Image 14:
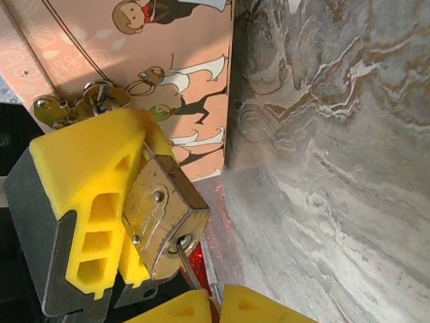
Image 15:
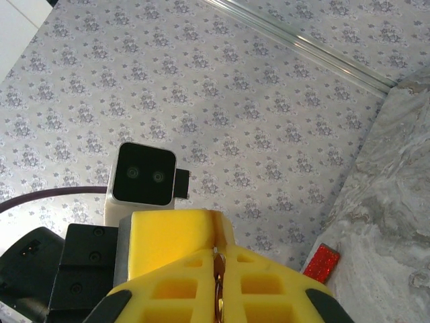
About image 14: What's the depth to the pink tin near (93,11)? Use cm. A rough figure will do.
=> 12 centimeters
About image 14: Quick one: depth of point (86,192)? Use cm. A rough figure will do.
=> 12 centimeters
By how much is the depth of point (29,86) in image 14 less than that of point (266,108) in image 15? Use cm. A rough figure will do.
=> 58 centimeters
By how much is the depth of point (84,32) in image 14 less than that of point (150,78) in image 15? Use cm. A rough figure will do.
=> 60 centimeters
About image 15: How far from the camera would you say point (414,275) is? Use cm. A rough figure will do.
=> 33 centimeters
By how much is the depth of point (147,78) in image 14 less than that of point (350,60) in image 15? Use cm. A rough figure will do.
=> 55 centimeters
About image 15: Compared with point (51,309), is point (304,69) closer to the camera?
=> no
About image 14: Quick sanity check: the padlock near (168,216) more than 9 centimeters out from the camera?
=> yes
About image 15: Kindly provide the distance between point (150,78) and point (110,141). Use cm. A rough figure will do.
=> 20 centimeters
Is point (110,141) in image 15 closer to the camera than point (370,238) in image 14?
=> no
